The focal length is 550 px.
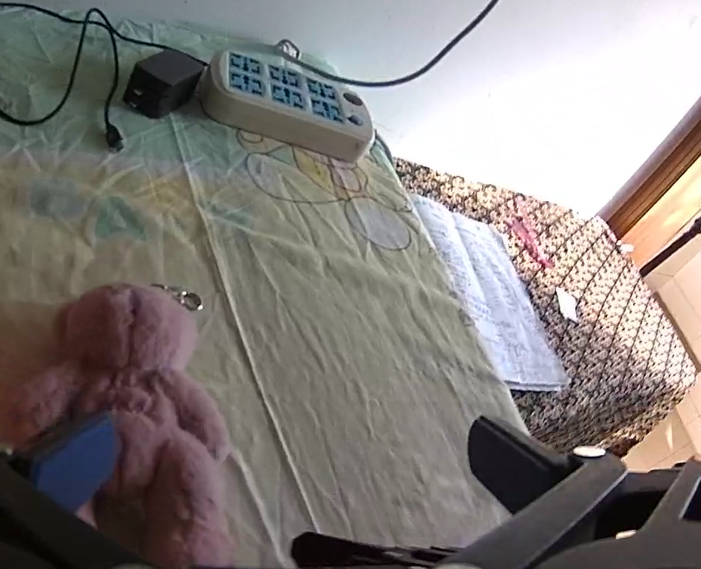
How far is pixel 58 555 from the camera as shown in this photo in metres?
0.060

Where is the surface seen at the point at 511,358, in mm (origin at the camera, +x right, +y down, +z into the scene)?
(199, 90, 655)

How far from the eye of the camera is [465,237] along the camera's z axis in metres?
0.785

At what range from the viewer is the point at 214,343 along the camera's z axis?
1.046 feet

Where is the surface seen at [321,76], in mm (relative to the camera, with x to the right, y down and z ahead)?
(-27, -213, 537)

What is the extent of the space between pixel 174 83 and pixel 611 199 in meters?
1.129

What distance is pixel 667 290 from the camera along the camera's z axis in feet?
7.510

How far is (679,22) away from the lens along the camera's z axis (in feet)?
2.668

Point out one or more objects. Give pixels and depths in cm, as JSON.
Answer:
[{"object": "beige power strip", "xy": [289, 104], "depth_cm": 48.1}, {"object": "black charger", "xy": [163, 82], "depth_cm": 40.6}, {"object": "open notebook", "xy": [489, 296], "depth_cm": 71.8}, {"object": "pink plush bear", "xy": [141, 377], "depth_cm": 23.0}]

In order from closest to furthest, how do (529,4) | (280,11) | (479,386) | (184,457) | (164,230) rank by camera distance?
(184,457)
(164,230)
(479,386)
(280,11)
(529,4)

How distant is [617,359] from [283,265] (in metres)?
0.690

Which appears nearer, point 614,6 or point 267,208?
point 267,208

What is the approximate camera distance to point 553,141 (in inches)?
38.47

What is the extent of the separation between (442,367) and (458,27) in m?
0.516

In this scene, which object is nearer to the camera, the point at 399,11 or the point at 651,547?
the point at 651,547

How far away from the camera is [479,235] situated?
2.666 feet

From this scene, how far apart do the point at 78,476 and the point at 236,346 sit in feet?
0.721

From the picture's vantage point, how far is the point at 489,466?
0.127 m
